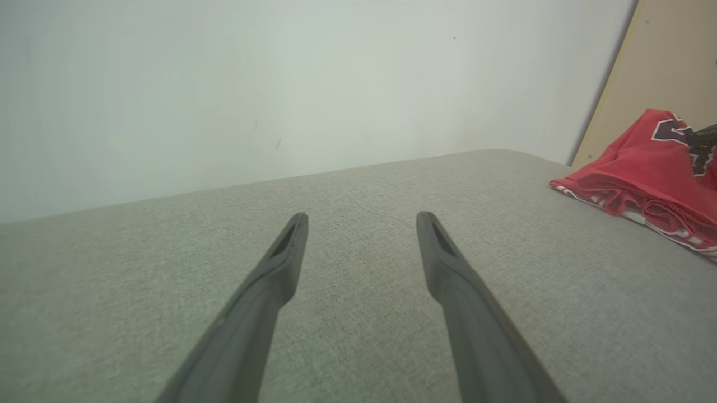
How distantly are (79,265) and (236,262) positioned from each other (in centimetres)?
9.0

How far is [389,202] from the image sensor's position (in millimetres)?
266

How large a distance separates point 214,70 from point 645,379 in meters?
0.511

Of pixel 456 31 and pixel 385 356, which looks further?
pixel 456 31

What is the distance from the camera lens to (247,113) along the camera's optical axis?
416 mm

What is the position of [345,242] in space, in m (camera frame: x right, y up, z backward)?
(-0.011, -0.021, -0.198)

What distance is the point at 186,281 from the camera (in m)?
0.148

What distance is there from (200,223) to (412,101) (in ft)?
1.684

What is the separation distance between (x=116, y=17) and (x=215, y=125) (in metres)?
0.158

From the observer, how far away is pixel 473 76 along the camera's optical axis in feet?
2.140

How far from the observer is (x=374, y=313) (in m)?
0.145

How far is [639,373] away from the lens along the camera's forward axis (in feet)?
0.435

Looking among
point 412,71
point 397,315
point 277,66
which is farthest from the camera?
point 412,71

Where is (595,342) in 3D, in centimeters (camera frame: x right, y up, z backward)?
(13.1, -7.2, -14.6)

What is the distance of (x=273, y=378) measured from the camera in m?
0.110

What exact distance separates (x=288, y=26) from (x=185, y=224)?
1.154 ft

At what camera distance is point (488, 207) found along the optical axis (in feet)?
0.926

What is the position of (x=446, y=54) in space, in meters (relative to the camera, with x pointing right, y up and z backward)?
(0.187, 0.351, -0.585)

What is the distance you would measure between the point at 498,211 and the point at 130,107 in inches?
18.13

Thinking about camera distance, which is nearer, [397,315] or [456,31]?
[397,315]

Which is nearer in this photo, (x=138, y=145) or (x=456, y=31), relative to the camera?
(x=138, y=145)

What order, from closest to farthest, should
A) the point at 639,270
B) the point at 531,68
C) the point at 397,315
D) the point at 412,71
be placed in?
1. the point at 397,315
2. the point at 639,270
3. the point at 412,71
4. the point at 531,68

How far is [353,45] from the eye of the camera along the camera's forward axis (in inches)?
18.23
